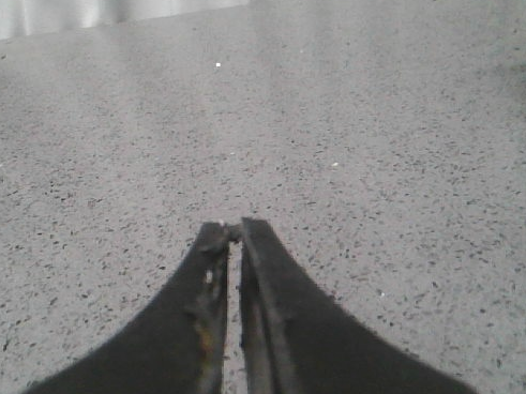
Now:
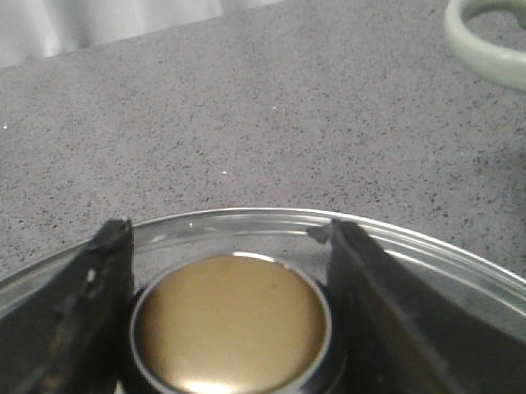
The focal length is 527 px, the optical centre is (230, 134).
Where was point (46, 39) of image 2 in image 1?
[88, 10]
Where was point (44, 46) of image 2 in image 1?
[85, 17]
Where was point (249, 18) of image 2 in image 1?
[273, 5]
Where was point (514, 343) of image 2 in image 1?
on the gripper
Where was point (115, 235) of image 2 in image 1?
on the gripper
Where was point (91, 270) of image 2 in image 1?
on the gripper
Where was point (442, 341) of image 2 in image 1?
on the gripper
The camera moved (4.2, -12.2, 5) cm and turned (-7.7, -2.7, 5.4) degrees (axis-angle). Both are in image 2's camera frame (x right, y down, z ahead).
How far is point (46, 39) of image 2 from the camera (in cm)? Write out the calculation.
Match in image 1: (88, 10)
Lens distortion: small
With the camera's turn undone = (88, 10) rotated by (7.7, 2.7, -5.4) degrees = (95, -52)
Disparity in y = -52 - 39 = -91 px
Pixels from centre = -52 - 134 = -186 px
Depth = (focal length * move down - pixels from centre * move ahead) / disparity = (527 * (-12.2) - (-186) * 5) / (-91) = (-6429.4 - (-930)) / (-91) = -5499.4 / (-91) = 60.4 cm
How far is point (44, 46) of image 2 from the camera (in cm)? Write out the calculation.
Match in image 1: (85, 17)
Lens distortion: small
With the camera's turn undone = (85, 17) rotated by (7.7, 2.7, -5.4) degrees = (92, -44)
Disparity in y = -44 - 46 = -90 px
Pixels from centre = -44 - 134 = -178 px
Depth = (focal length * move down - pixels from centre * move ahead) / disparity = (527 * (-12.2) - (-178) * 5) / (-90) = (-6429.4 - (-890)) / (-90) = -5539.4 / (-90) = 61.5 cm
